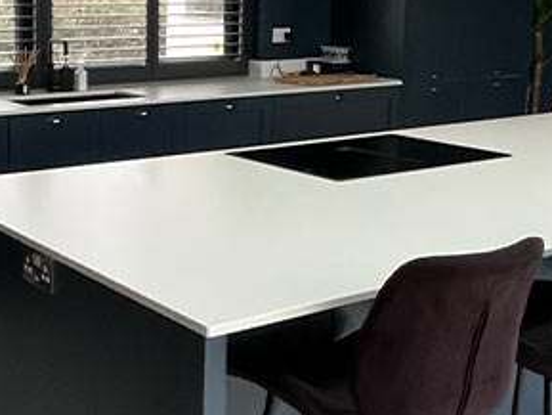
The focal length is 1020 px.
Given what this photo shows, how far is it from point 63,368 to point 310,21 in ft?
15.4

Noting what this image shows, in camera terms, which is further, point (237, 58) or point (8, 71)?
point (237, 58)

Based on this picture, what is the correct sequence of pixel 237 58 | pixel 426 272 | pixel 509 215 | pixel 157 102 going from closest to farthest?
pixel 426 272 → pixel 509 215 → pixel 157 102 → pixel 237 58

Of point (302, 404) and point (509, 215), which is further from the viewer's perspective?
point (509, 215)

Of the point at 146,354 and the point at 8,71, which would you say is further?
the point at 8,71

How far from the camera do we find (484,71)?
7075 mm

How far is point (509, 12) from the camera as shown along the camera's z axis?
7113mm

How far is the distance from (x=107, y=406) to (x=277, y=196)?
93cm

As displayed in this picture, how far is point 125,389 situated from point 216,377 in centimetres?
32

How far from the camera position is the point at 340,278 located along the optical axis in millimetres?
2145

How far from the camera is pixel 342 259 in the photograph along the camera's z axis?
7.52ft

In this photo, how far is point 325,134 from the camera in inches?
244

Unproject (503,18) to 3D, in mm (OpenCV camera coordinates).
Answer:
(1455, -1236, 7097)

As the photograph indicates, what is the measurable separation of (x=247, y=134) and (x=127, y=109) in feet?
2.83

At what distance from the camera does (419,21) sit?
654cm

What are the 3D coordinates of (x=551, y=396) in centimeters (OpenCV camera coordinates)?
(61, 43, 242)

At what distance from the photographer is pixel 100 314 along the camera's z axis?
2211mm

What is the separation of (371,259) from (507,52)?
5.20 m

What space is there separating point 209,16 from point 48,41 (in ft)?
3.88

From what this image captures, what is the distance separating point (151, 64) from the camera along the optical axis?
605 centimetres

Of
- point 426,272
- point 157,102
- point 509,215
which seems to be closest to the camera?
point 426,272

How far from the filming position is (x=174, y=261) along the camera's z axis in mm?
2202

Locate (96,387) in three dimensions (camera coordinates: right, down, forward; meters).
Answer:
(-0.40, 0.40, 2.25)
